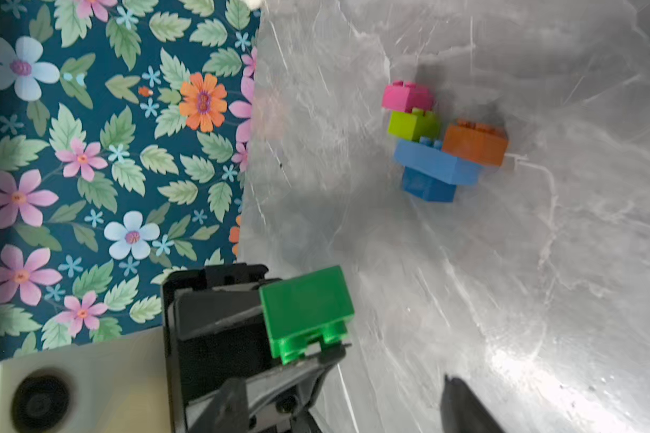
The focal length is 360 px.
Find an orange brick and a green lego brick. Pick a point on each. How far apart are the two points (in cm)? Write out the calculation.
Orange brick: at (477, 142), depth ≈ 24.2 cm
Green lego brick: at (322, 305), depth ≈ 13.9 cm
Offset across the image ≈ 12.5 cm
Depth offset = 24.2 − 13.9 = 10.3 cm
Straight-line distance = √(offset across the image² + depth offset²) = √(12.5² + 10.3²) = 16.2 cm
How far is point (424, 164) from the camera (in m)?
0.278
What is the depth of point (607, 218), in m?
0.205
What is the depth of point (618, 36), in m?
0.204
